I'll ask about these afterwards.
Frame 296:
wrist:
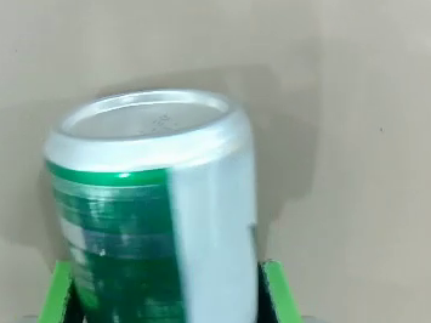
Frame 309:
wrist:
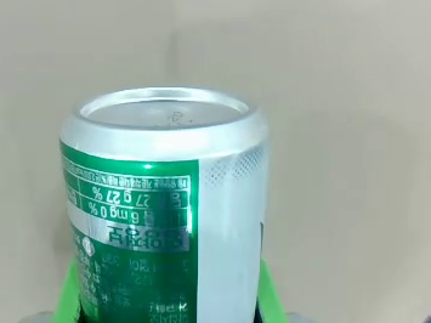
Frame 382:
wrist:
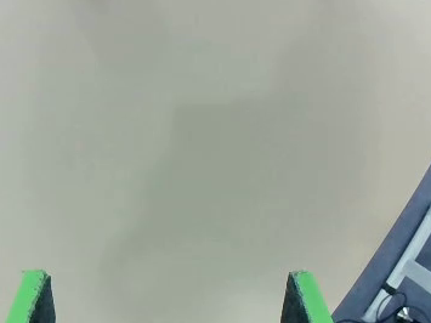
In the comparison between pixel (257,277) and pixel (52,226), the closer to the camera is pixel (52,226).
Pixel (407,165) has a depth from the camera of 37.7 cm.
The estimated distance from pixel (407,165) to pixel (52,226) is 30.8 cm.
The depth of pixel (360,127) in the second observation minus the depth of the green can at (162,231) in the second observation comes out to 13.4 cm.
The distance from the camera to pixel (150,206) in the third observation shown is 32.5 cm.
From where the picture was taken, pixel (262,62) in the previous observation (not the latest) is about 20.2 cm away.
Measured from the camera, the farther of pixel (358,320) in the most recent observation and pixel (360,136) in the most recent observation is pixel (358,320) in the most recent observation.
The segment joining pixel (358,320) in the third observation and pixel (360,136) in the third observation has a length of 127.8 cm.
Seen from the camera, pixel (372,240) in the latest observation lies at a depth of 38.1 cm.
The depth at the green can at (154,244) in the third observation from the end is 9.7 cm.
